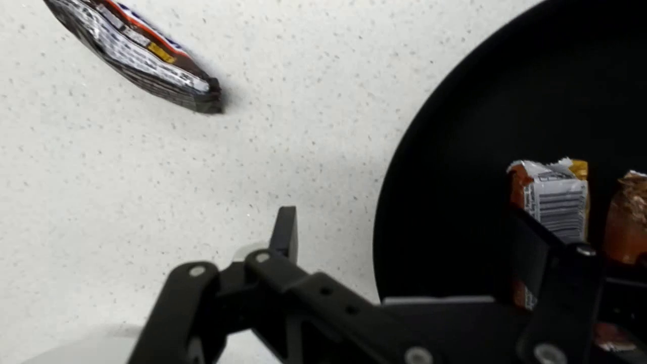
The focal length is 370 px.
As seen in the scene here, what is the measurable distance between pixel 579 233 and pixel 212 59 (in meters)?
0.260

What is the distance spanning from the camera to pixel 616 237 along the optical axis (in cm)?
23.2

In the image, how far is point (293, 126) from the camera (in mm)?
258

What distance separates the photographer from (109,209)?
29.7cm

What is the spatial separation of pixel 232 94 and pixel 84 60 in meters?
0.110

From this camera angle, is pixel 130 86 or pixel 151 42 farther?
pixel 130 86

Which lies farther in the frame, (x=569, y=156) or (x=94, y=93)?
(x=94, y=93)

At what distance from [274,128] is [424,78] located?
10.7cm

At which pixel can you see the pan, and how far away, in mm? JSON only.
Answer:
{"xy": [445, 167], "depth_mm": 247}

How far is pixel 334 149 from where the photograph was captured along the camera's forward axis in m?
0.260

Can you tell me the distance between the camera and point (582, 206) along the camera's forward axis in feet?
0.723

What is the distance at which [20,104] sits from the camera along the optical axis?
280mm

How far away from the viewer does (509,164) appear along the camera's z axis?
24.3cm

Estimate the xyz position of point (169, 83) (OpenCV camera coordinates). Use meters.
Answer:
(-0.097, -0.059, 0.229)

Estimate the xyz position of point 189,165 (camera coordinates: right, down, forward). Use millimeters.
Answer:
(-103, -9, 277)

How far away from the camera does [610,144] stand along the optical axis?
23.2 centimetres

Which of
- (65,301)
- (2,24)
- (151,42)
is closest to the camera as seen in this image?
(151,42)

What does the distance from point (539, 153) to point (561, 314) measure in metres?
0.186

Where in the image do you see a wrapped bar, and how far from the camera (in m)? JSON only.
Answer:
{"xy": [561, 202], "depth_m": 0.221}
